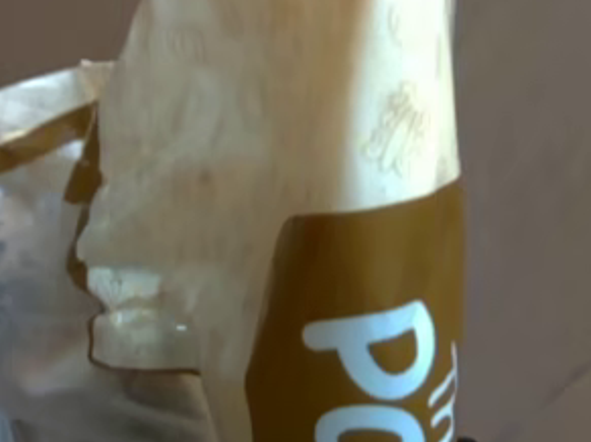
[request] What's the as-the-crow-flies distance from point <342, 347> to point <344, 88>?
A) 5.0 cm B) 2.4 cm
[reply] B)
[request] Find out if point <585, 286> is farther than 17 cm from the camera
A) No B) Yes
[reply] B)
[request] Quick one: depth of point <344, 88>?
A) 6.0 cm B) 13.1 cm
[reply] A)
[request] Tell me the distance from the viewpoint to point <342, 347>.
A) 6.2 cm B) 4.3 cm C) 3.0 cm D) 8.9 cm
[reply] A)
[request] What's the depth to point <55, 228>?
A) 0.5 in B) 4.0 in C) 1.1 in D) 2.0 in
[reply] B)
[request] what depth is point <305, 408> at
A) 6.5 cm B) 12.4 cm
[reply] A)
